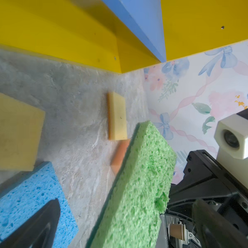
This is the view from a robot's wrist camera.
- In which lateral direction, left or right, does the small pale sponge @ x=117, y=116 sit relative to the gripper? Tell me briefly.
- left
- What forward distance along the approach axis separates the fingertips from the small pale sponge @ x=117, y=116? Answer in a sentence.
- I'd say 10.6 inches.
